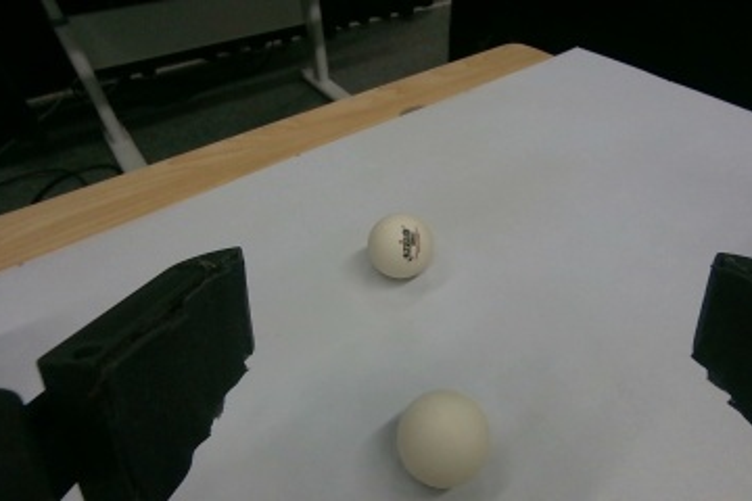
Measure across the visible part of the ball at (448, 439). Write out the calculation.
Real size ≈ 3.9 cm
Endpoints: (397, 439), (489, 439)
Size in pixels = 489 − 397 = 92 px
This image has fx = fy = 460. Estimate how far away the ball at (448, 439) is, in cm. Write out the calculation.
Distance from the camera = focal length × real size / size in pixels = 460 × 3.9 / 92 = 19.5 cm
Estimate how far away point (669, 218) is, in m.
0.342
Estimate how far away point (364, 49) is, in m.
2.172
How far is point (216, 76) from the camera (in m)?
1.892
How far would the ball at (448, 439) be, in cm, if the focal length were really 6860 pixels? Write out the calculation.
Distance from the camera = focal length × real size / size in pixels = 6860 × 3.9 / 92 = 290.8 cm
